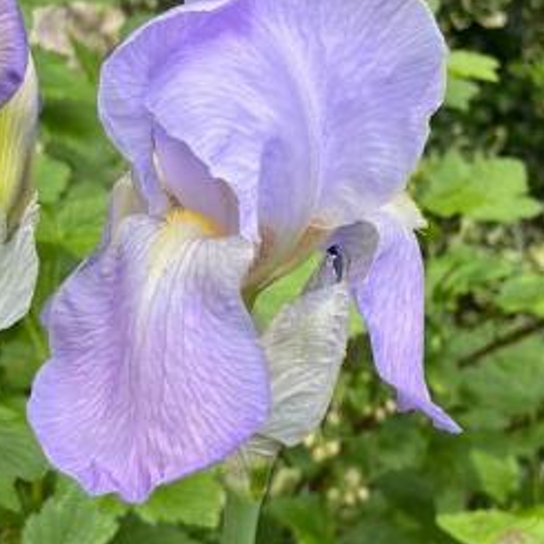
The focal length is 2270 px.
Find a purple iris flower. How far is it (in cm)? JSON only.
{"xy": [240, 207], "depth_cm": 44.1}
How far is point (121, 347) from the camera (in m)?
0.434
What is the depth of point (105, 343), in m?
0.436
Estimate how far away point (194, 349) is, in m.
0.430
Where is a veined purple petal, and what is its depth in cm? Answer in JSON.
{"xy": [283, 87], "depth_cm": 44.9}
